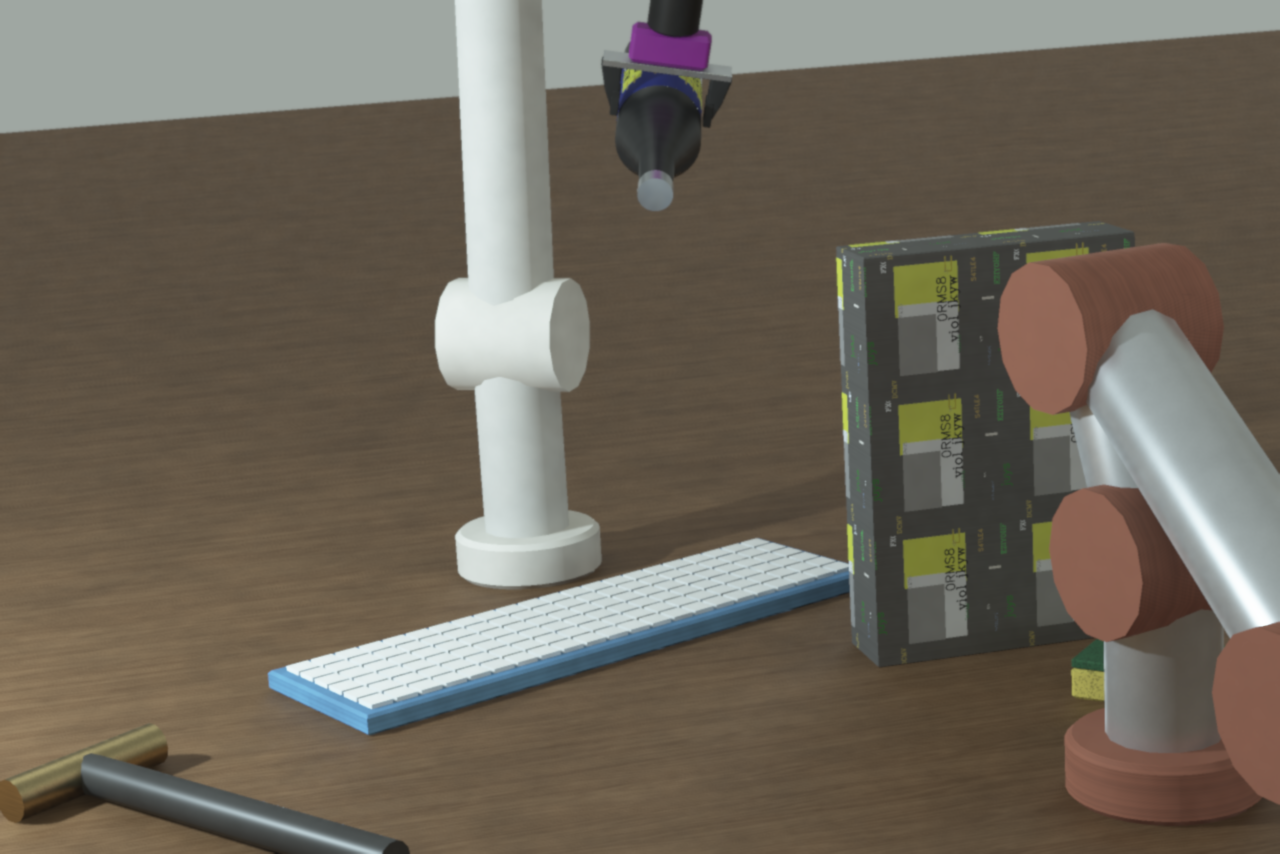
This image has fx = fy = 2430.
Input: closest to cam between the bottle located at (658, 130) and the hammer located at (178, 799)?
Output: hammer
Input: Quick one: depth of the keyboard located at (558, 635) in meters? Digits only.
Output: 1.67
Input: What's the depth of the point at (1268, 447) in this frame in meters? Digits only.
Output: 2.13
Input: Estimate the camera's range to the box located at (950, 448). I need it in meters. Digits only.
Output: 1.60
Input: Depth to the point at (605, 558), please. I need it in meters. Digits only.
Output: 1.91
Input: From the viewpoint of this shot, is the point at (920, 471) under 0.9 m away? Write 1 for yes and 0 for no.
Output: 0
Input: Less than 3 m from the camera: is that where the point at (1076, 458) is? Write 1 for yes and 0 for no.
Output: 1
